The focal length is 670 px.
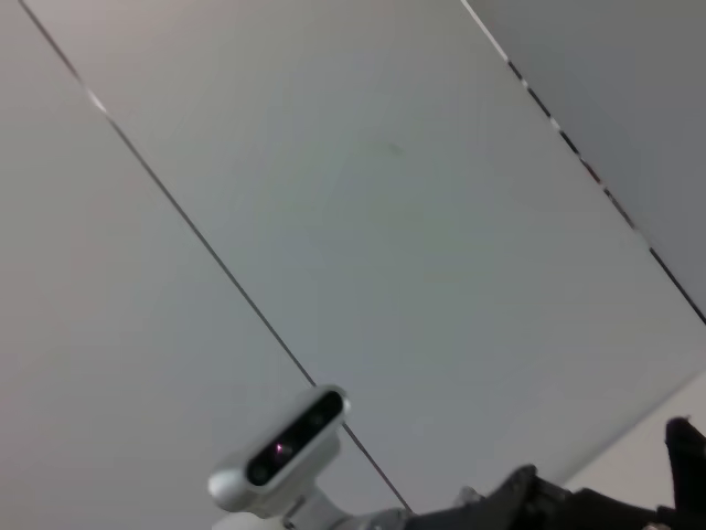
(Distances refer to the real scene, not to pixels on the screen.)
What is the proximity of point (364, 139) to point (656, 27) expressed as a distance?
1.063 feet

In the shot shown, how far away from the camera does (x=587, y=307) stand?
807 mm

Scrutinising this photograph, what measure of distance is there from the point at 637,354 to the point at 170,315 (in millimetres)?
555

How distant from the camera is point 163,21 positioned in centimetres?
77.4

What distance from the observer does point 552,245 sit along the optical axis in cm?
80.5

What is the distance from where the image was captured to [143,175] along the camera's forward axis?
0.768 metres

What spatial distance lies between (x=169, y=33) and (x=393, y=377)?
47.5 cm

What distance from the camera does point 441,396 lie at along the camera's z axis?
793 mm

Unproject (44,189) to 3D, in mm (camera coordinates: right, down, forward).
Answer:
(-355, -87, 759)

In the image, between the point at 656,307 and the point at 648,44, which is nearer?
the point at 648,44

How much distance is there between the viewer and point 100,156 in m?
0.765

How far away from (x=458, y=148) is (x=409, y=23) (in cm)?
15.8

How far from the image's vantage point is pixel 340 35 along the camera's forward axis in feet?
2.589

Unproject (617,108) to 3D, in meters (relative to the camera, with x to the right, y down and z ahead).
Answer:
(0.273, -0.168, 0.718)

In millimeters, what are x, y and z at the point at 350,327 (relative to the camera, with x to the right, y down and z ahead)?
(-12, 72, 786)

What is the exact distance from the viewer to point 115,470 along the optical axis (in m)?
0.764

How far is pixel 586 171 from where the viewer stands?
0.806 meters

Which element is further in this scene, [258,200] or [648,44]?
[258,200]

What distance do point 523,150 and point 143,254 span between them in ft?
1.513

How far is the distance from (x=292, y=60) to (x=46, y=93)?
27.9cm
